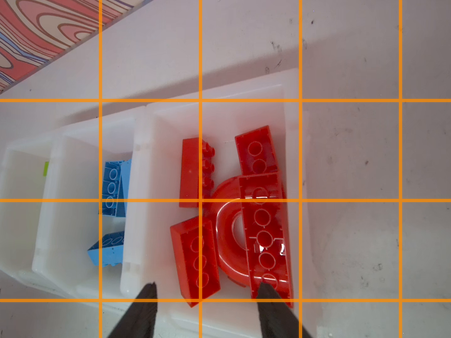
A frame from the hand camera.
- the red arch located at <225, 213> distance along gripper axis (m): 0.091
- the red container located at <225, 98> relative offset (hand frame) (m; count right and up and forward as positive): +0.017, +0.066, +0.096
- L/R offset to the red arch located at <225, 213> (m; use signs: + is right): +0.020
